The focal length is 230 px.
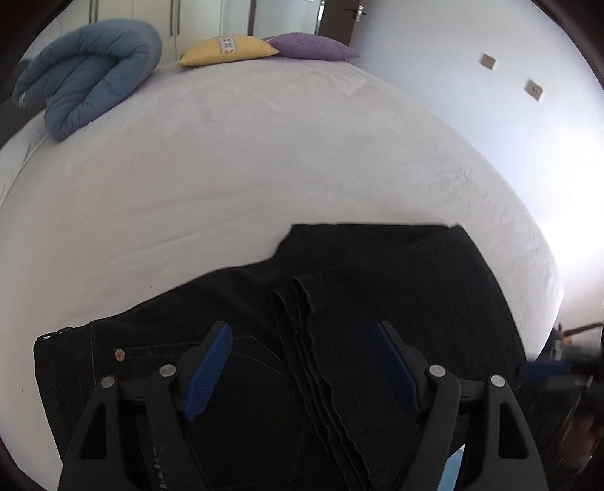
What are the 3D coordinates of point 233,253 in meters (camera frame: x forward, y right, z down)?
(0.221, -0.067, -0.005)

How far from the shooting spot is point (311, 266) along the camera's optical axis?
19.9 centimetres

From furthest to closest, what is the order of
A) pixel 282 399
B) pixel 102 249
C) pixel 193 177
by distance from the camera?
pixel 193 177 → pixel 102 249 → pixel 282 399

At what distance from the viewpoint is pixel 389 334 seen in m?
0.093

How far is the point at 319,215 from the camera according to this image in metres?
0.257

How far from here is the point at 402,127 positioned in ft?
1.383

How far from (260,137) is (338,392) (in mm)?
354

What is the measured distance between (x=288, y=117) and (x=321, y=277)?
1.117 feet

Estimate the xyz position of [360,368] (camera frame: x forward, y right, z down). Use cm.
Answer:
(15.4, 4.2, 8.0)

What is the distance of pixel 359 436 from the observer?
0.413ft

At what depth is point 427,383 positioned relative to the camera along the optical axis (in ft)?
0.210

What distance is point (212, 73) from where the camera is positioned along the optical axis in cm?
54.8

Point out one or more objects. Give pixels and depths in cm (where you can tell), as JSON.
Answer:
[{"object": "yellow cushion", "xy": [227, 51]}, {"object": "pale wall", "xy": [491, 94]}, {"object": "purple cushion", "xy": [313, 47]}, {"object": "rolled blue quilt", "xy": [91, 79]}, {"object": "white bed sheet", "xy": [227, 170], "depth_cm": 28.3}]

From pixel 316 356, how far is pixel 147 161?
0.358 meters

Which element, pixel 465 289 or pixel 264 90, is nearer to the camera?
pixel 465 289

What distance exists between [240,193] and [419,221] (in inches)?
8.86

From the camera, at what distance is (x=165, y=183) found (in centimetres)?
26.2

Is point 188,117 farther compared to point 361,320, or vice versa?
point 188,117
